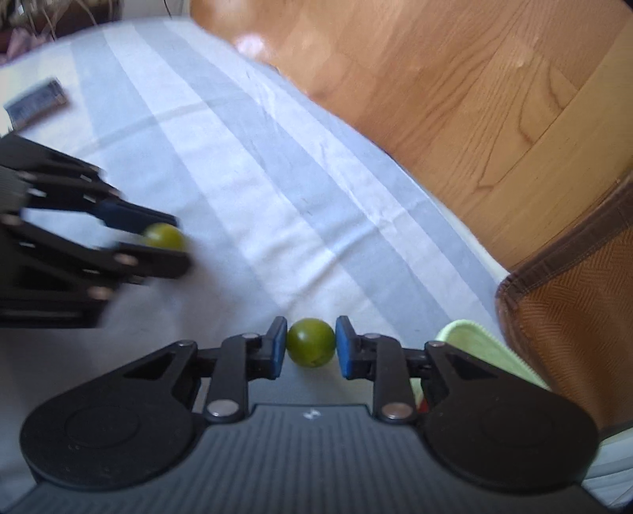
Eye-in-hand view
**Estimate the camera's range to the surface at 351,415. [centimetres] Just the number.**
5.5

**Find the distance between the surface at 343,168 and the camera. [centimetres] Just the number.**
31.0

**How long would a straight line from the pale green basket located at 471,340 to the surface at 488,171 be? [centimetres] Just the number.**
20.3

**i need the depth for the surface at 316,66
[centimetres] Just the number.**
36.5

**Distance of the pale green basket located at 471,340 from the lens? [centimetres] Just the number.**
18.5

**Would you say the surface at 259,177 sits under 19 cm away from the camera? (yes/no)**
no

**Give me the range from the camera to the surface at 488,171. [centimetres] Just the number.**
28.3

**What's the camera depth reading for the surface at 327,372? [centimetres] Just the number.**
18.0

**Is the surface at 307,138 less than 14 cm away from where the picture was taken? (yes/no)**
no

